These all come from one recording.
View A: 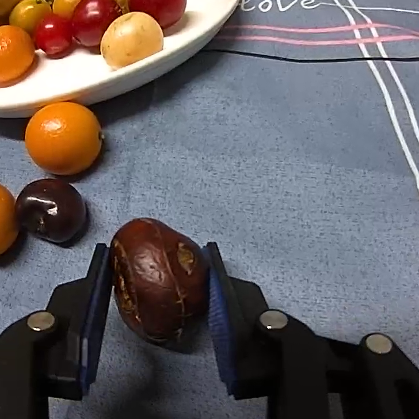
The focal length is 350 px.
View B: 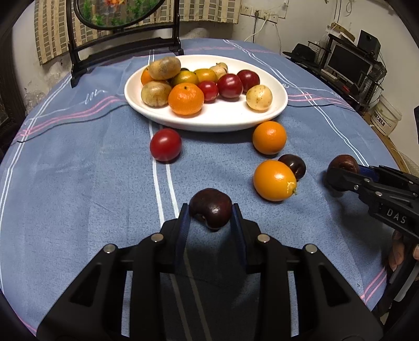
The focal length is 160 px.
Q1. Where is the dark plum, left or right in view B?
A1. right

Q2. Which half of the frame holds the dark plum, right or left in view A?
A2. left

